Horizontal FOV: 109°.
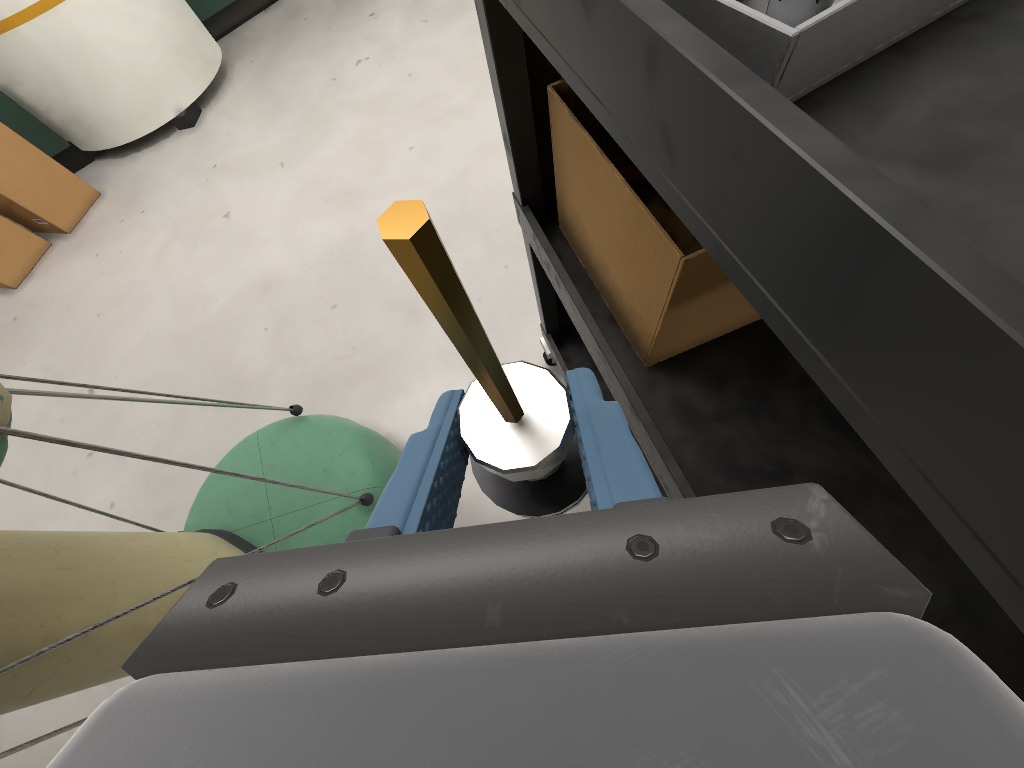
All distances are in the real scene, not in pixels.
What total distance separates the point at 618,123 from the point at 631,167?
38.5 cm

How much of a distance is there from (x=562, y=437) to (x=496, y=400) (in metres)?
0.029

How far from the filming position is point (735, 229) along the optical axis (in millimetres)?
147

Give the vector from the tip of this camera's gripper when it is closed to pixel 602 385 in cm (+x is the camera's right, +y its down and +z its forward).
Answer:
(21.0, -0.3, 71.3)

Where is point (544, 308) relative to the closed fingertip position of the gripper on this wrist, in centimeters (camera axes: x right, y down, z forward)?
(6.7, -16.8, 63.5)

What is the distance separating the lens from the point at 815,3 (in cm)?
17.3

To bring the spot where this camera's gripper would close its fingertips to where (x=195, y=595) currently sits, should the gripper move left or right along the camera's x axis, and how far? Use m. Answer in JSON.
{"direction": "left", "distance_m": 0.058}

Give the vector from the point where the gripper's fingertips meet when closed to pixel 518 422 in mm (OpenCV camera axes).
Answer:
(0, 6, -26)

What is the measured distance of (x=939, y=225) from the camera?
9.3 cm

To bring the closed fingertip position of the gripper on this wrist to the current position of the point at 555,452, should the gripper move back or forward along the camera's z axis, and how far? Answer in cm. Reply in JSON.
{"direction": "back", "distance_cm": 3.1}

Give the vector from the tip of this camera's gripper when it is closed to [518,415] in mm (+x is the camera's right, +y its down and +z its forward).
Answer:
(-1, 4, -29)

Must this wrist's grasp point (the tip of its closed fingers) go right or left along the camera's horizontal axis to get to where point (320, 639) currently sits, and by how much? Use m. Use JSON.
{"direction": "left", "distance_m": 0.030}

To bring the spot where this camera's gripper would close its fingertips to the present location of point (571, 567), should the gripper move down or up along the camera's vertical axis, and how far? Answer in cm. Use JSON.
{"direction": "down", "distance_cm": 2.0}

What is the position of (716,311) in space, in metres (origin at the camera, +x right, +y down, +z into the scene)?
(0.217, -0.077, 0.391)

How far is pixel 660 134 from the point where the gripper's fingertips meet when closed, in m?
0.137

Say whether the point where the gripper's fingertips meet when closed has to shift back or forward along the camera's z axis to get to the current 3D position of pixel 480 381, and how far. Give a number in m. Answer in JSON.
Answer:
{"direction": "back", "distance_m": 0.058}

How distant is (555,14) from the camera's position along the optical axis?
8.39 inches

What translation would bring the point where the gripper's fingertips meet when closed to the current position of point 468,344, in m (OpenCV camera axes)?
(-0.012, -0.015, -0.077)

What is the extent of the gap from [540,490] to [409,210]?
0.465 feet

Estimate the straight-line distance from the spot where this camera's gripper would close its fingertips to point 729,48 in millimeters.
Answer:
191
